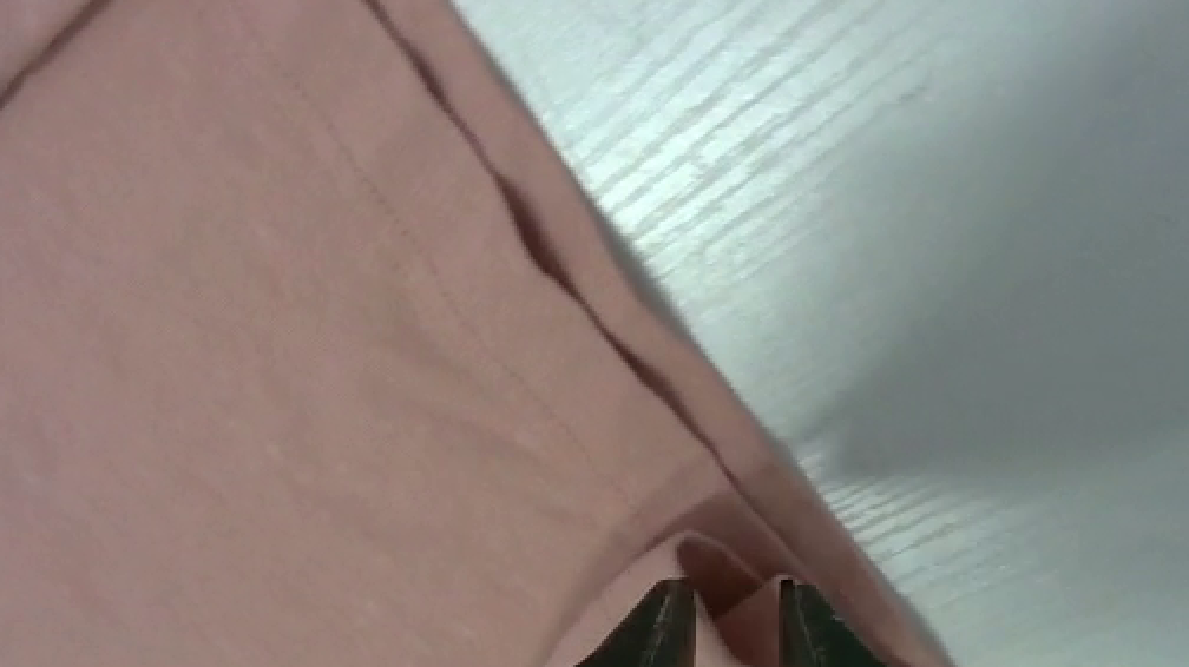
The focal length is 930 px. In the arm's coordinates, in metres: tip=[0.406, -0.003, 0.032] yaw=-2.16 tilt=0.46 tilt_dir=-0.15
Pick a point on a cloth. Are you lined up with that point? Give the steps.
Cloth: pixel (350, 434)
Spot straight below the gripper: (764, 523)
Gap right in the picture ≈ -0.084 m
Gap up in the picture ≈ 0.011 m
Picture right, in the arm's axes = (cos(yaw), sin(yaw)) = (cos(-2.16), sin(-2.16)) = (-0.556, -0.831)
Picture up, in the arm's axes = (-sin(yaw), cos(yaw)) = (0.831, -0.556)
Move = gap right × picture right + gap up × picture up = -0.084 × (-0.556, -0.831) + 0.011 × (0.831, -0.556) = (0.056, 0.064) m
Goal = tip + move = (0.406, -0.003) + (0.056, 0.064) = (0.462, 0.061) m
Length of the move = √(0.056² + 0.064²) = 0.085 m
Lined up (within 0.02 m)? 0.085 ≥ 0.02, so no
